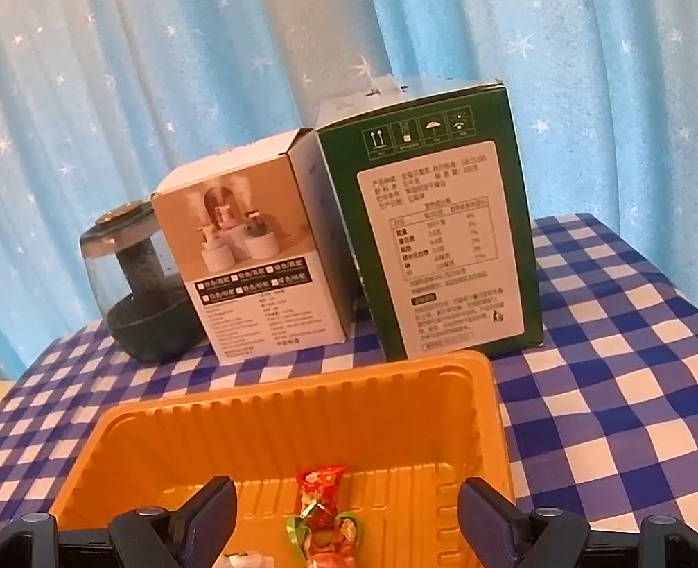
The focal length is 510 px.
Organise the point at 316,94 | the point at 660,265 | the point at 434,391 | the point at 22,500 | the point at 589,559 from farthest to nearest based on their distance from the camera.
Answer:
the point at 660,265, the point at 316,94, the point at 22,500, the point at 434,391, the point at 589,559

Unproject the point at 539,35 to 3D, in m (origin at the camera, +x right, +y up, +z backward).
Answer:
(0.220, 0.300, -0.533)

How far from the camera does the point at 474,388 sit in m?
0.27

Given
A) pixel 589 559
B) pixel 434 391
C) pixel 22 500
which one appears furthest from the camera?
pixel 22 500

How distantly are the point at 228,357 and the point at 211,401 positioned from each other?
0.18 meters

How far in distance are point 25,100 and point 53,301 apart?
450mm

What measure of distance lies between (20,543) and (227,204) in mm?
389

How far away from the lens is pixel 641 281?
43.3 cm

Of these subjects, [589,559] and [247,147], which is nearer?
[589,559]

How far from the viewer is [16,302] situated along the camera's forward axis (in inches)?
43.37

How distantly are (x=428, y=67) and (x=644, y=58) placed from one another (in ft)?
0.97

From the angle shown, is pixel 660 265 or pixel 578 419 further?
pixel 660 265

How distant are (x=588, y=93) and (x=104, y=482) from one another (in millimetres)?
634

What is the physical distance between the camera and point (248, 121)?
769 millimetres

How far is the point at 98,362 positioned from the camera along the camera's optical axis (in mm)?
605

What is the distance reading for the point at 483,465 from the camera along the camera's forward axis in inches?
9.06

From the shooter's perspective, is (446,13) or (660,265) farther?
(660,265)

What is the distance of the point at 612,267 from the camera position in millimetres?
475

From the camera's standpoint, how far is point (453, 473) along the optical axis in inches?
11.91

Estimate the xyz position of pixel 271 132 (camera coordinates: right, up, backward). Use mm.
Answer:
(-119, 238, -783)

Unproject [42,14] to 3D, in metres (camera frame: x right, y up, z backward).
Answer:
(-0.512, 0.485, -0.688)

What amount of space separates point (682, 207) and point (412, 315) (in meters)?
0.49

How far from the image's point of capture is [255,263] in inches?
18.14
